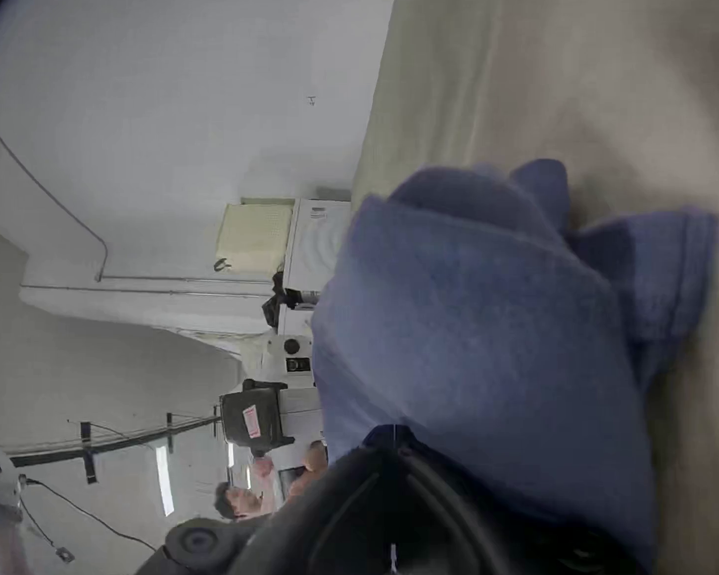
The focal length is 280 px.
Work out whether pixel (241, 98) or pixel (240, 342) is the more distant one. -> pixel (240, 342)
How far away from the viewer does pixel (196, 207) sit in centimeters? Round it. Say it as you would aloud. -> one hundred eighty centimetres
Not the pixel distance, the real one: how far is pixel (339, 107) from pixel (241, 98) in centimeters? Round it. Say it as you would aloud. -> forty-five centimetres
